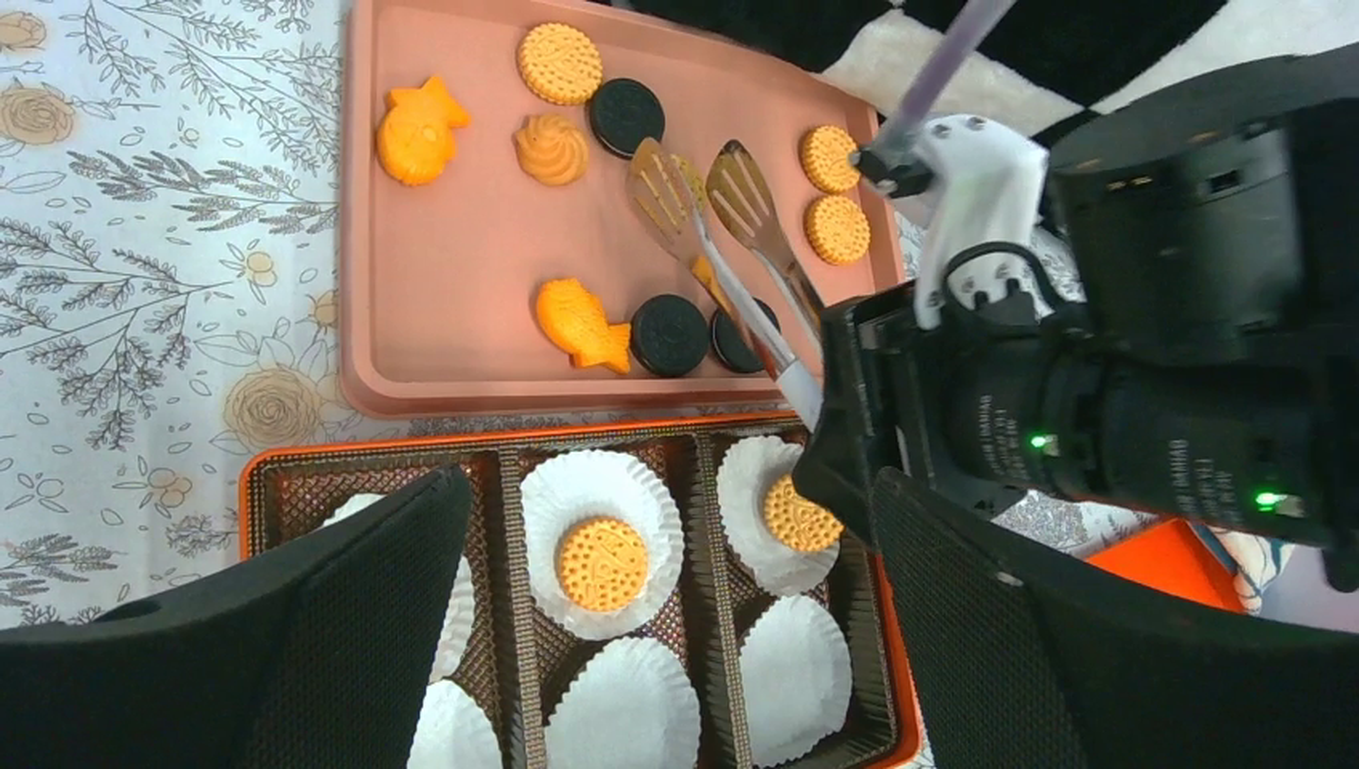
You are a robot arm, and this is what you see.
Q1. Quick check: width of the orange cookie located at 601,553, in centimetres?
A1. 4.7 cm

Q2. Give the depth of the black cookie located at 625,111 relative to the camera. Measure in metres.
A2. 0.400 m

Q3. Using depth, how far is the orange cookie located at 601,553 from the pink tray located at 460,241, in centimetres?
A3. 17.9 cm

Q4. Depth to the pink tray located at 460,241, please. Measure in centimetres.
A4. 35.8 cm

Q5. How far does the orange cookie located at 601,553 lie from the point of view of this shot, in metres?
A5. 0.361 m

